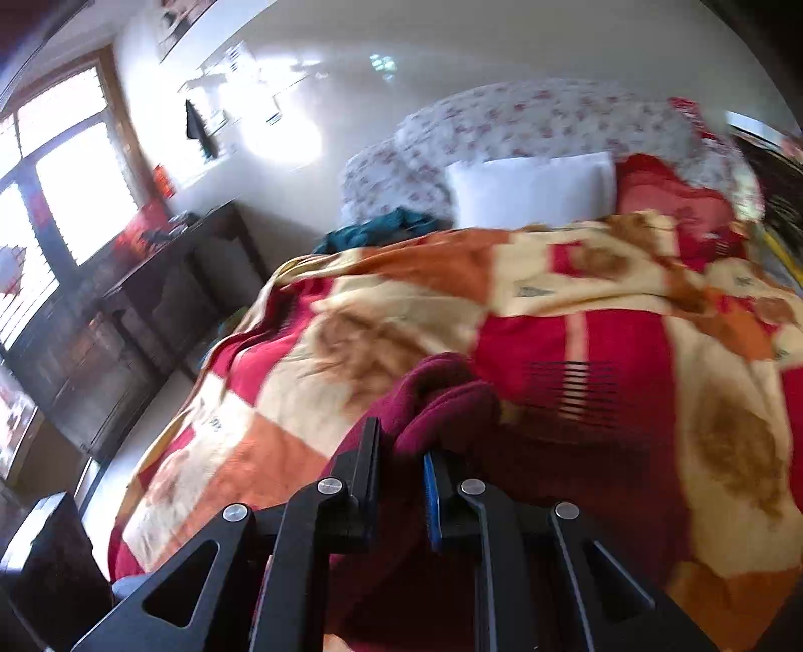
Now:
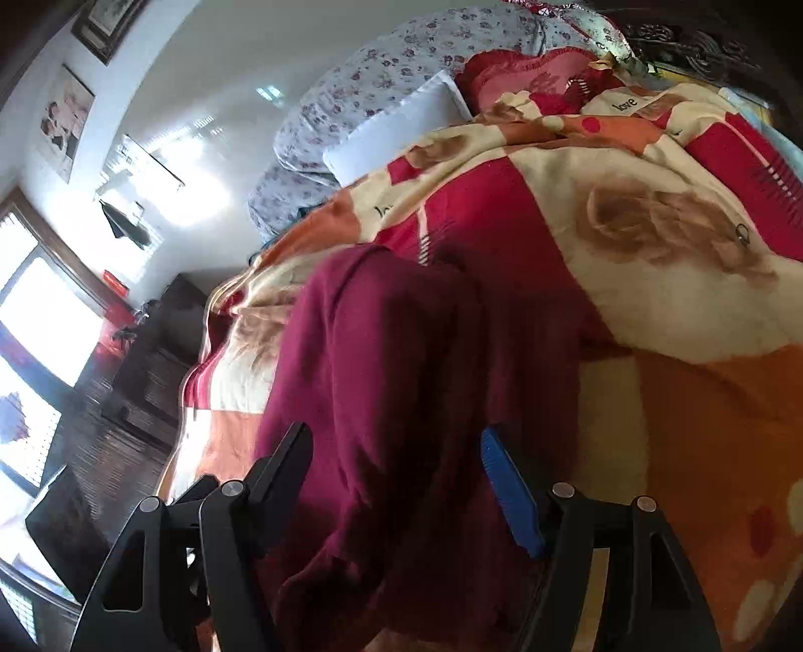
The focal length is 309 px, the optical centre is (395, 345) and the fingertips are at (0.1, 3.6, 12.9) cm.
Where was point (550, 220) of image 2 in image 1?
[681, 411]
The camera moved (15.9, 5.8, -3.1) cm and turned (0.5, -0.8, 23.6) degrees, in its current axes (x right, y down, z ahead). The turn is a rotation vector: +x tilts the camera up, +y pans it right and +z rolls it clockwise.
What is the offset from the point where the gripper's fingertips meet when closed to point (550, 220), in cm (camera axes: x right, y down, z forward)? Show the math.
Same point in image 1: (681, 411)
Lens distortion: too large to triangulate
Depth by eye ≈ 23.4 cm
Right of the camera ≈ 13.8 cm
Down from the camera ≈ -11.2 cm
Offset = (right, down, depth) - fingertips = (13.8, -11.2, 23.4) - (0.1, 3.6, 12.9) = (13.7, -14.8, 10.5) cm
If I closed now, would that point be between the fingertips? no
